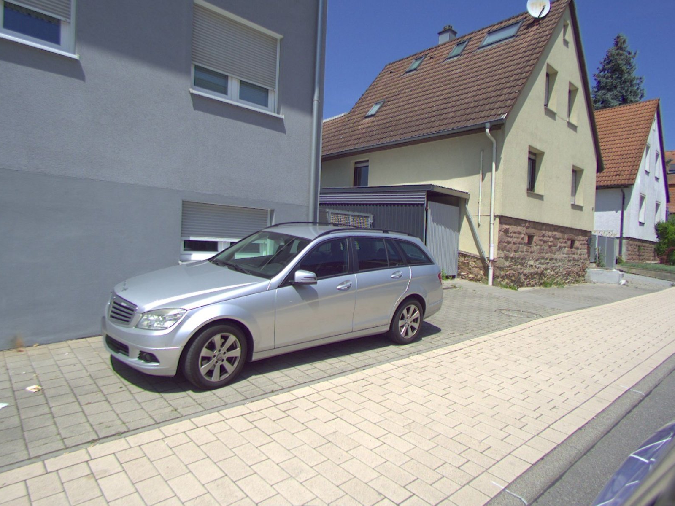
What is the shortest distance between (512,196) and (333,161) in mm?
7280

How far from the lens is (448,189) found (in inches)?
470

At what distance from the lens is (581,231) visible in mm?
16737

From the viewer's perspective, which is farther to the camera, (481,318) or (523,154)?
(523,154)

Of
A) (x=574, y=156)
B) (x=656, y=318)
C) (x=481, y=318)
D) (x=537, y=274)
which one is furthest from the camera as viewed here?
(x=574, y=156)

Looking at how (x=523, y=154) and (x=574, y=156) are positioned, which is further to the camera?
(x=574, y=156)

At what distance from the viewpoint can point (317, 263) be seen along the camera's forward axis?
652cm

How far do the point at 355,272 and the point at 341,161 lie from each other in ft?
41.2

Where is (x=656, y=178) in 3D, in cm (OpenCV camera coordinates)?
(1770, -404, 2473)

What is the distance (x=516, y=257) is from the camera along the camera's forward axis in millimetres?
12921

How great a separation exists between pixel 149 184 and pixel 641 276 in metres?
19.9

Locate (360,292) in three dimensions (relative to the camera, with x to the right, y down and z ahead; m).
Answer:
(0.25, 0.43, 4.87)

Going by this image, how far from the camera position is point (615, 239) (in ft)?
66.5

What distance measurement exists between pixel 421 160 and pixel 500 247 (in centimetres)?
383

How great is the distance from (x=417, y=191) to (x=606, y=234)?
40.3ft

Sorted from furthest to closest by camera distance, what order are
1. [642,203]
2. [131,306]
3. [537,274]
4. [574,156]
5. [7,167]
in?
[642,203], [574,156], [537,274], [7,167], [131,306]

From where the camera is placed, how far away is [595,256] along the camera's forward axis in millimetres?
18377

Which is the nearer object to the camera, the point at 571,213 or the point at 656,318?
the point at 656,318

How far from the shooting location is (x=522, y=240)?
516 inches

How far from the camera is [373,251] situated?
19.2ft

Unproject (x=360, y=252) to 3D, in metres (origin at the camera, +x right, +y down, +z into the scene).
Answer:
(0.33, -0.01, 6.13)

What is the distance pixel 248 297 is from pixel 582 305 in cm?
858

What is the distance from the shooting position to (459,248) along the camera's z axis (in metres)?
13.0
